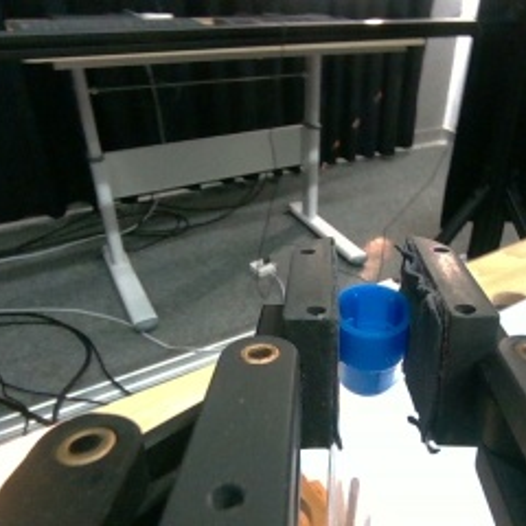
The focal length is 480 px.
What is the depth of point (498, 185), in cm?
151.5
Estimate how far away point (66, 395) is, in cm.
115.3
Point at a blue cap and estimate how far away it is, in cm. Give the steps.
Position in the image: (371, 329)
Opposite edges: (372, 283), (375, 395)
Size in the image = sqrt((375 - 372)^2 + (395 - 283)^2) = 112 px
Actual size ≈ 2.2 cm
Depth = focal length * actual size / size in the image = 480 * 2.2 / 112 = 9.4 cm
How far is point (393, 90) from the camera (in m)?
2.43
